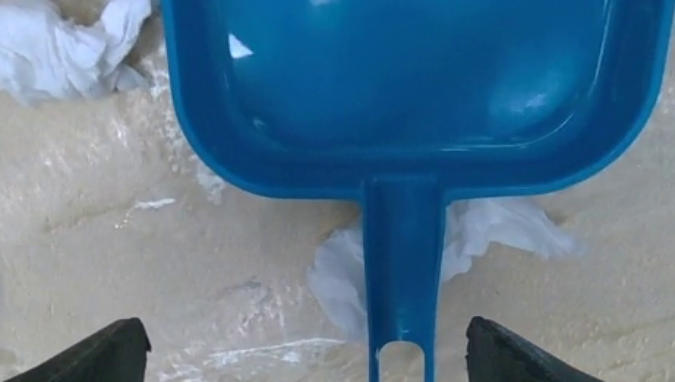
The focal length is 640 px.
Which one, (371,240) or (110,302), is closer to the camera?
(371,240)

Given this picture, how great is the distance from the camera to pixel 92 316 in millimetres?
202

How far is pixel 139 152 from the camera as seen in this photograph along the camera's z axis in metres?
0.187

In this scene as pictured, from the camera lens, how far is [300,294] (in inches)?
7.72

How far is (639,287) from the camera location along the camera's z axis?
0.622ft

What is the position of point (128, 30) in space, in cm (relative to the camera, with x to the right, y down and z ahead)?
(-5.3, -4.0, 16.2)

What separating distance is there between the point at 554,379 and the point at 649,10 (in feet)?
0.315

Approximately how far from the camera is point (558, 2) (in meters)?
0.167

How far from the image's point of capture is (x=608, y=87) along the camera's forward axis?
0.168m

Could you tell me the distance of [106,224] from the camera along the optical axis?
0.193 meters

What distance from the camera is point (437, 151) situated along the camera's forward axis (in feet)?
0.585

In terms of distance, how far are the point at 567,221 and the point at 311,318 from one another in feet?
0.268

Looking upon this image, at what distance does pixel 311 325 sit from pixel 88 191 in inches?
3.15

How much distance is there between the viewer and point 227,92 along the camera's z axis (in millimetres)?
176

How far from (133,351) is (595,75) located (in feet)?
0.438

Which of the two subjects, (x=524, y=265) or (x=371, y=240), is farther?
(x=524, y=265)

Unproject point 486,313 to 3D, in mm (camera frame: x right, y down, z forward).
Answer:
(46, 38, 194)

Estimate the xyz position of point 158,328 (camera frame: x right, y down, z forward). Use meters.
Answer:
(-0.058, 0.045, 0.202)

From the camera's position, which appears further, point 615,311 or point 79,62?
point 615,311

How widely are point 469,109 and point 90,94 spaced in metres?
0.102

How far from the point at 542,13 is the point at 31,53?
13.1 cm
